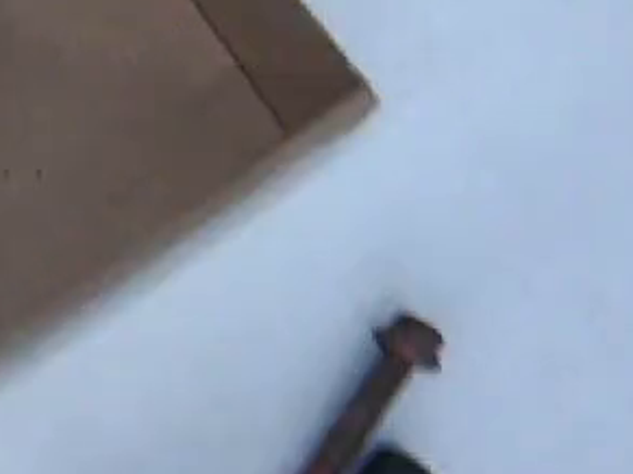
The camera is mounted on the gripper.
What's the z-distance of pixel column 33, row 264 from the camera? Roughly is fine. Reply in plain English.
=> Measured from the camera, pixel column 33, row 264 is 25 cm away.
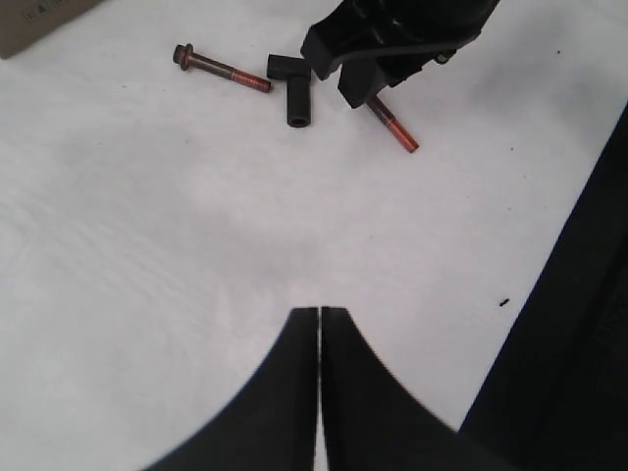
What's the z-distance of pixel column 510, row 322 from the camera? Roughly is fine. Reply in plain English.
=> Measured from the camera, pixel column 510, row 322 is 34 cm away.
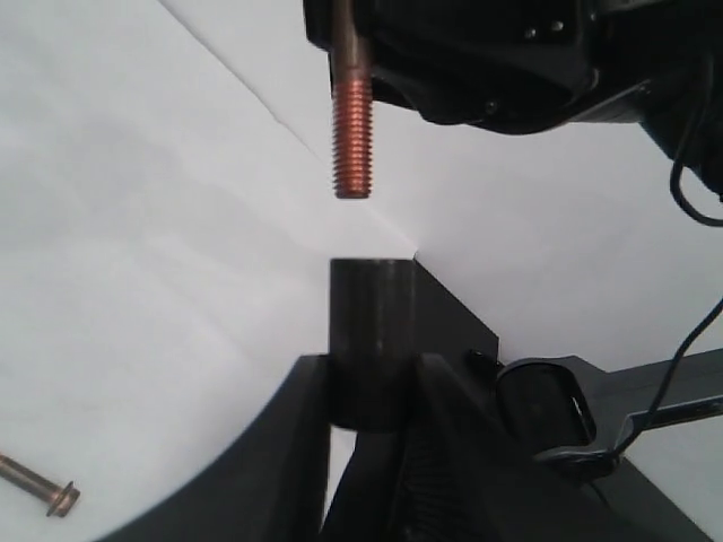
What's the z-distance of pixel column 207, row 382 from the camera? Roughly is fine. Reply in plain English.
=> Measured from the camera, pixel column 207, row 382 is 42 cm away.
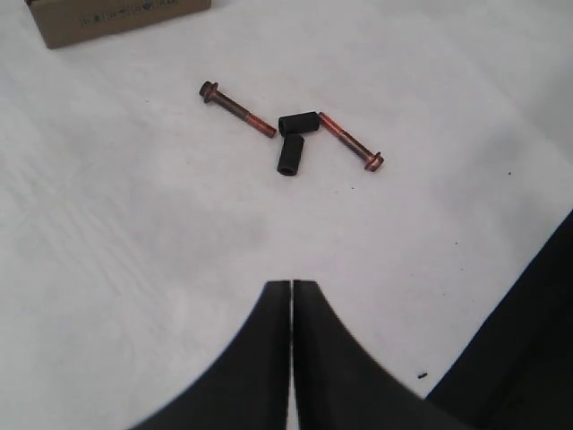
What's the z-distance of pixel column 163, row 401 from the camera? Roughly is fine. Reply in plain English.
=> Measured from the camera, pixel column 163, row 401 is 31 cm away.
